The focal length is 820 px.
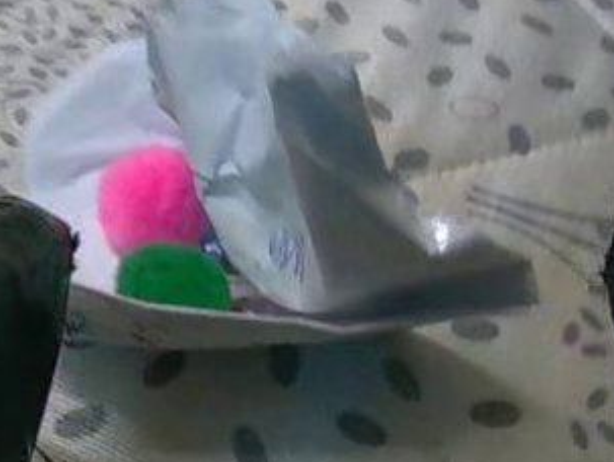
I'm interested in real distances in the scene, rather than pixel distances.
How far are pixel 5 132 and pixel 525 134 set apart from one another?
0.11m

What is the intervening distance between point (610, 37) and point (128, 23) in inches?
4.78

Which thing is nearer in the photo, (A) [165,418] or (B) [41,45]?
(A) [165,418]

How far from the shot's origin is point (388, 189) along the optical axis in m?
0.11

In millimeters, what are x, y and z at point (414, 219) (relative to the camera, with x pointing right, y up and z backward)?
(14, 1, -111)

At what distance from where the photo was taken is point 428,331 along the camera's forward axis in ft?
0.50

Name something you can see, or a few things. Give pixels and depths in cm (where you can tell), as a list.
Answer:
- crumpled clear wrapper [280,185]
- pink pom-pom [150,197]: 14.9 cm
- green pom-pom [171,272]: 13.9 cm

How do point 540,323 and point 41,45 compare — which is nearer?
point 540,323

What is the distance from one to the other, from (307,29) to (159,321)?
0.10 meters

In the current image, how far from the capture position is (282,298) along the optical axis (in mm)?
128

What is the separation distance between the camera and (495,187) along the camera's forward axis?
0.17 meters

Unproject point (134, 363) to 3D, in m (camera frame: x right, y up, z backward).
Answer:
(-0.030, -0.023, -0.141)

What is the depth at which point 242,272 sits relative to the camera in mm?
135

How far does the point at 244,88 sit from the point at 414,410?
0.203 ft

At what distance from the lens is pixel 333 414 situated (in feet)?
0.46

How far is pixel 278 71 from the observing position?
10.0 cm

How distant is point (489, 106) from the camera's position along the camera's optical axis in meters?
0.19

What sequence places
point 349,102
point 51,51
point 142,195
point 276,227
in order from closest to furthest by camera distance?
point 349,102 → point 276,227 → point 142,195 → point 51,51
